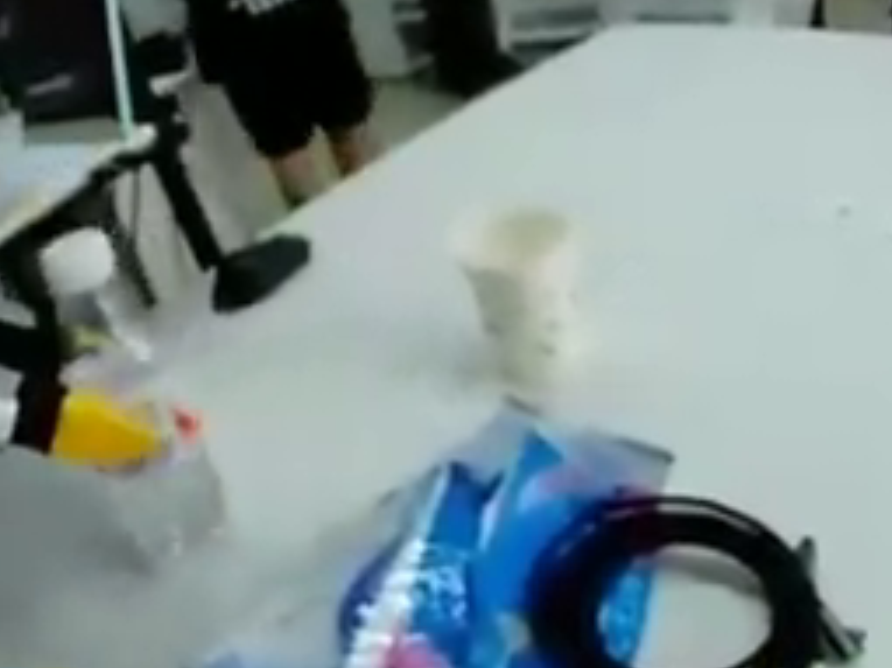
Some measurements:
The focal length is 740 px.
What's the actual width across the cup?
Approx. 54 mm
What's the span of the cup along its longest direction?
Approx. 98 mm
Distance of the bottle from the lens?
Approx. 313 mm
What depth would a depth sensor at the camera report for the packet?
Approx. 278 mm
